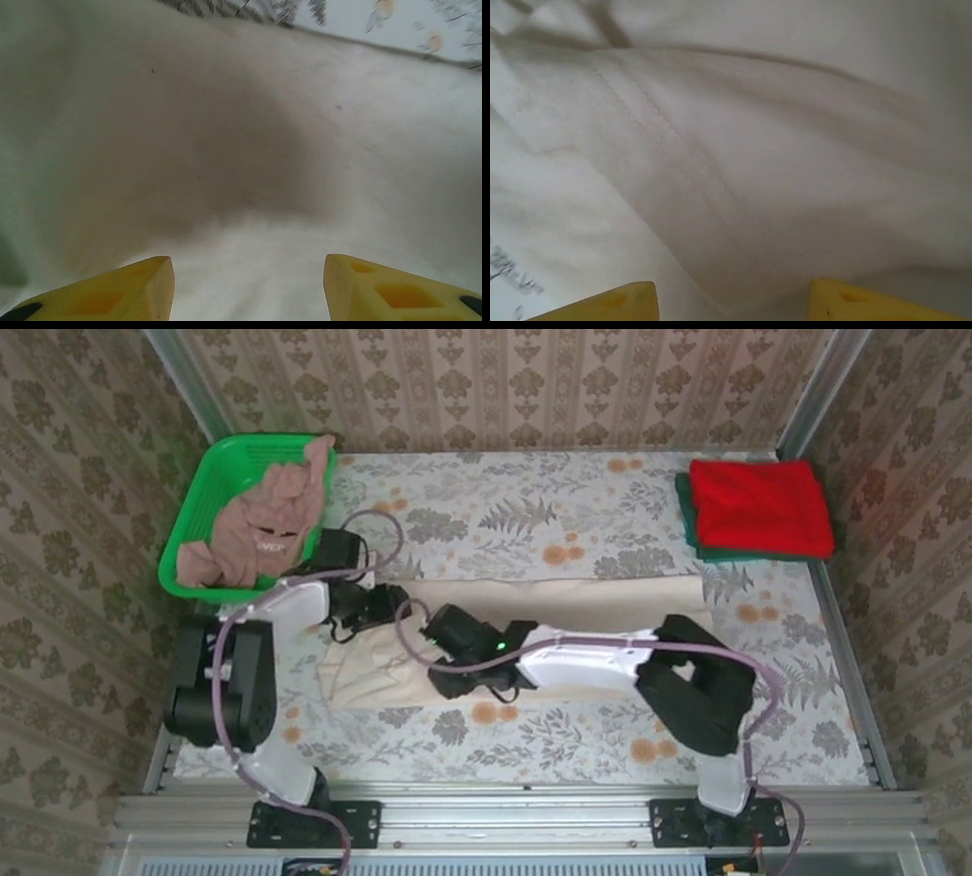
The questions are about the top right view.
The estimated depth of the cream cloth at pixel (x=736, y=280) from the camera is 125 mm.
